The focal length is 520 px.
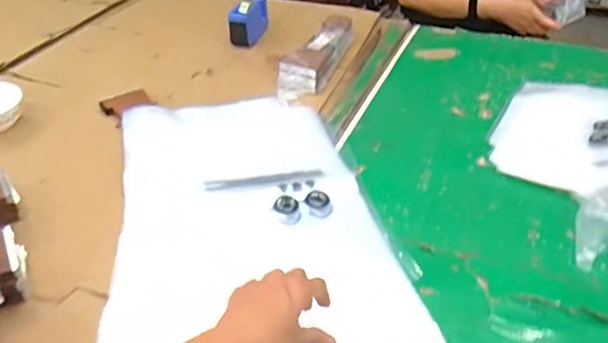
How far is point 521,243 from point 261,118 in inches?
18.03

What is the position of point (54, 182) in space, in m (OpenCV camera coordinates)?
(-0.365, 0.016, 0.772)

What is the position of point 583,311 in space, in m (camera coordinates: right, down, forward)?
(0.310, 0.155, 0.575)

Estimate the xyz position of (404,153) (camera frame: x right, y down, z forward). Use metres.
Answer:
(0.161, -0.029, 0.831)

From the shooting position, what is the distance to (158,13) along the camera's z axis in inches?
47.50

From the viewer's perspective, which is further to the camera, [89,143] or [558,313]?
[89,143]

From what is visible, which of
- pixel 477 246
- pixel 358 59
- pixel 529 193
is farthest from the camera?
pixel 358 59

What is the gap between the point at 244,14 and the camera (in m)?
1.067

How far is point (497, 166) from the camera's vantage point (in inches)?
31.19

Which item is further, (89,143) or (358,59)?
(358,59)

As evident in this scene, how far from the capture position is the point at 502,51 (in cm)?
107.9

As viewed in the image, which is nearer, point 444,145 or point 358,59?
point 444,145

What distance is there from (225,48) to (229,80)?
0.112 meters

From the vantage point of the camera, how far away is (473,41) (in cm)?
113.4

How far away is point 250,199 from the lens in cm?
73.4

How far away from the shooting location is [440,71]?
1.034 meters

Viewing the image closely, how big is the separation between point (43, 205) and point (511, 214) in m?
0.651

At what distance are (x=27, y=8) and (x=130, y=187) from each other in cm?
75.2

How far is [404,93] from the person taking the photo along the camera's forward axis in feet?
3.176

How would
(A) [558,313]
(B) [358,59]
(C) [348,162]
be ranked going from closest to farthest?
1. (A) [558,313]
2. (C) [348,162]
3. (B) [358,59]

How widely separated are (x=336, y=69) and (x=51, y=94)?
53.0 cm

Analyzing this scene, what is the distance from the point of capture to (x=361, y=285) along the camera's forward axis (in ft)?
2.041

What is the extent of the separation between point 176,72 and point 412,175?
0.516 m
